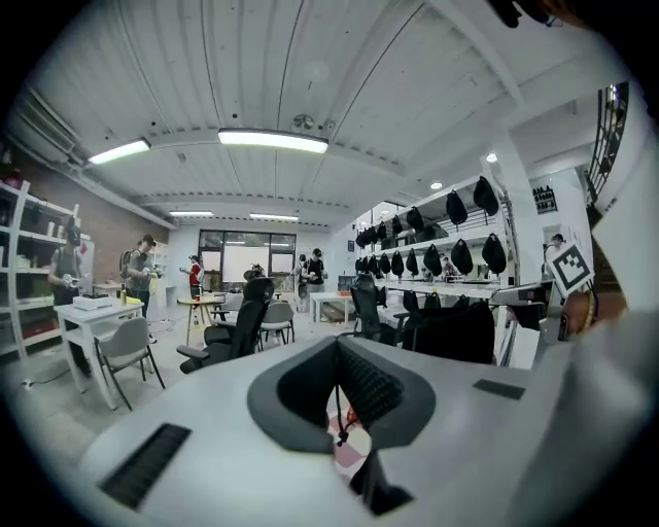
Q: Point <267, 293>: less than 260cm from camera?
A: yep
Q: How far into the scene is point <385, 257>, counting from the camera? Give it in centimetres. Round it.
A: 186cm
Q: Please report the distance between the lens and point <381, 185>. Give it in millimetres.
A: 2842mm
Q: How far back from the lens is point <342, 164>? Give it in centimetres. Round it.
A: 230cm
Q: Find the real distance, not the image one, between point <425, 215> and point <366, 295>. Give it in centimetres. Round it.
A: 121cm
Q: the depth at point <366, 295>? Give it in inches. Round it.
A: 61in
